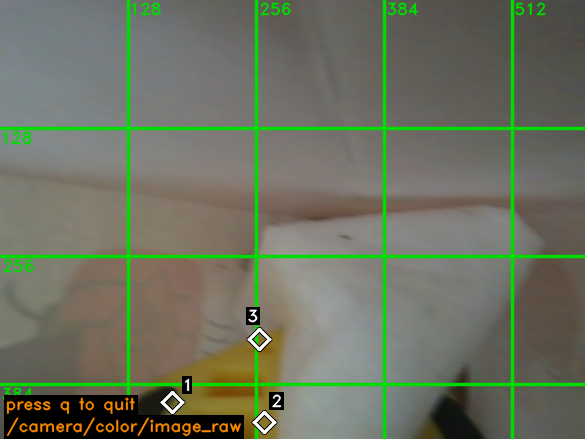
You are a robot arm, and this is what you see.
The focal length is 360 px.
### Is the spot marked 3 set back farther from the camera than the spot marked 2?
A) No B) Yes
B

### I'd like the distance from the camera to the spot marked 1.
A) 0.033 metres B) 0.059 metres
B

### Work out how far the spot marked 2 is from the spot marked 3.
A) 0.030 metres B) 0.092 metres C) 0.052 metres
A

